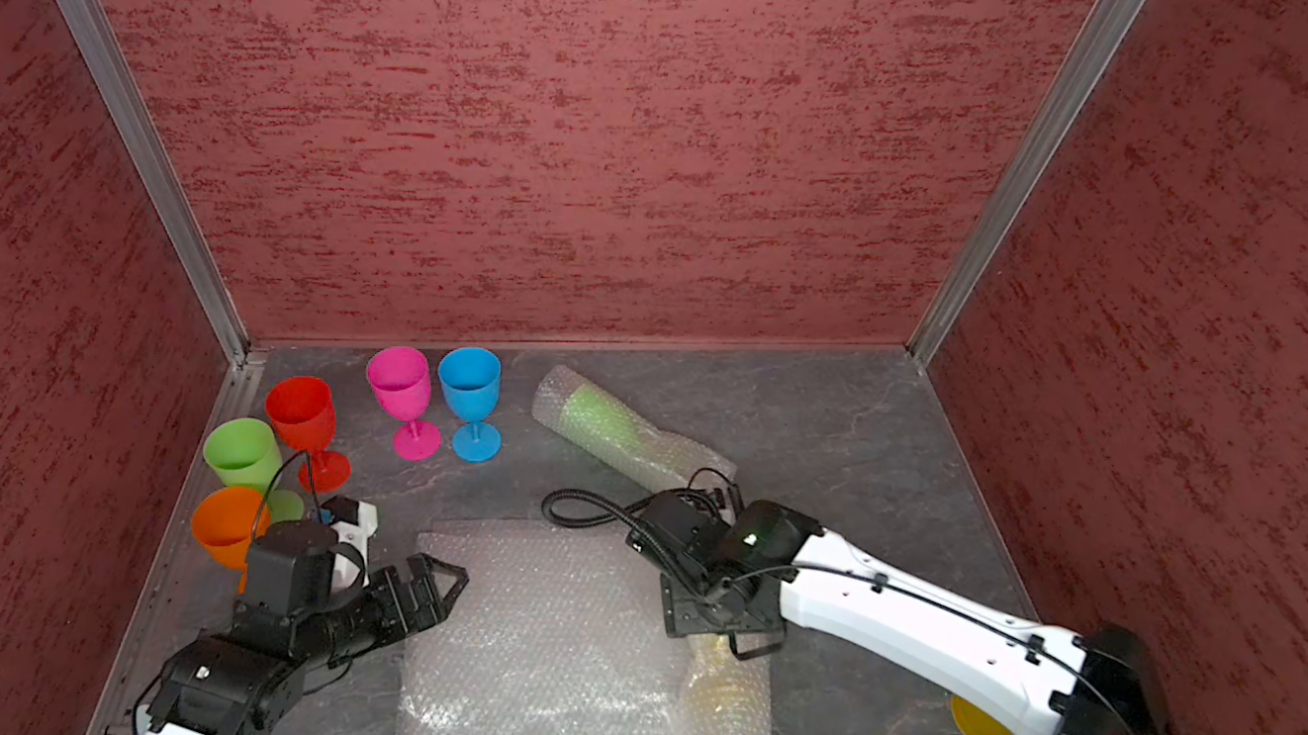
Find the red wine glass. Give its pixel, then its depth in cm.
(302, 415), 92.6 cm
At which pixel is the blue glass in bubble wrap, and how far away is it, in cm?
(471, 376), 99.7 cm
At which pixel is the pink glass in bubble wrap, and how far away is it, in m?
(401, 380), 0.991 m
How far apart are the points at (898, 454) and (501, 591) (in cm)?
64.7
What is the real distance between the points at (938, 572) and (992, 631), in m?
0.570
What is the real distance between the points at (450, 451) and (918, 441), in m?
0.729
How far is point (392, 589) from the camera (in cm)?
64.1
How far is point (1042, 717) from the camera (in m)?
0.431
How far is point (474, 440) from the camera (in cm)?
109.7
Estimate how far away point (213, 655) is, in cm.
51.6
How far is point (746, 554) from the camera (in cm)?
54.8
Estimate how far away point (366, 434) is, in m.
1.115
